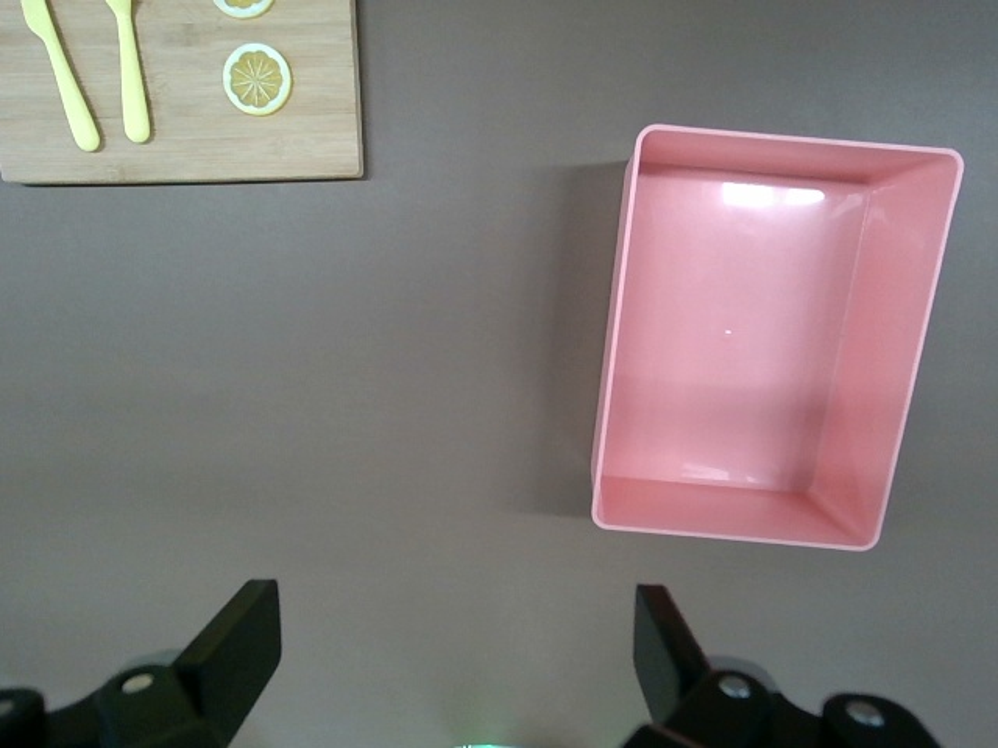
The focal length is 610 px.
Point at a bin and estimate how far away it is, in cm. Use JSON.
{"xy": [616, 328], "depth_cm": 48.0}
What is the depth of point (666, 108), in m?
0.528
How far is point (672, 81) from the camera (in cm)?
52.4
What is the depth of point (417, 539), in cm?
62.1
